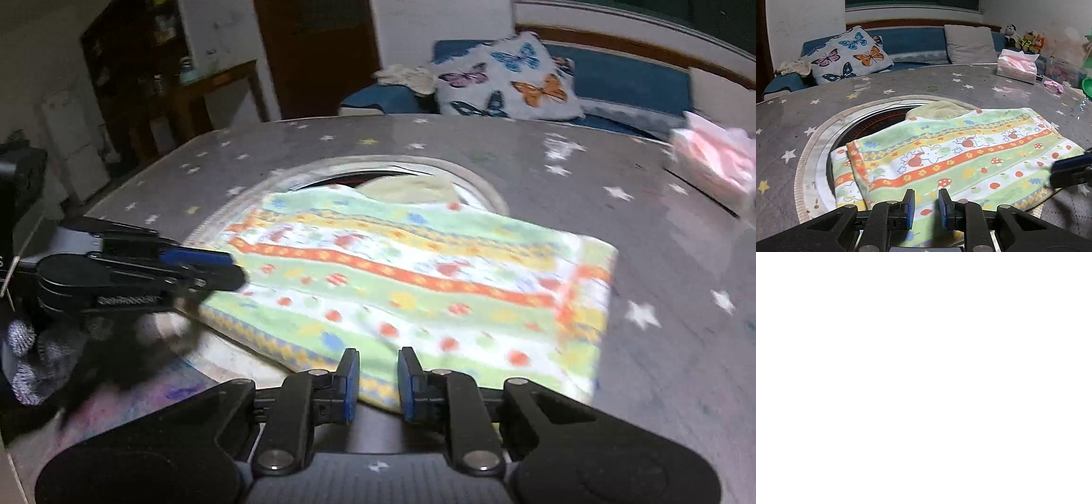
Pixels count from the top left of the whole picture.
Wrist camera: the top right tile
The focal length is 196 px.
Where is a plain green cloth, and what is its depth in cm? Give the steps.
Position in the image: (938, 111)
Opposite edges: (910, 110), (967, 109)
Span in pixels = √((967 − 910)² + (110 − 109)²) = 57 px
Real span ≈ 9.5 cm
Distance from the camera = focal length × real span ÷ span in pixels = 196 × 9.5 ÷ 57 = 32.7 cm
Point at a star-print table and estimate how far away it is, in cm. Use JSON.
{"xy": [767, 131], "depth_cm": 27.1}
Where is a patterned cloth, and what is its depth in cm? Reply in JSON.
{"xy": [951, 156], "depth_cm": 20.9}
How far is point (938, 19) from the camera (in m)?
2.06
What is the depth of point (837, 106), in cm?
34.1
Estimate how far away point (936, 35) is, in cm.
175.1
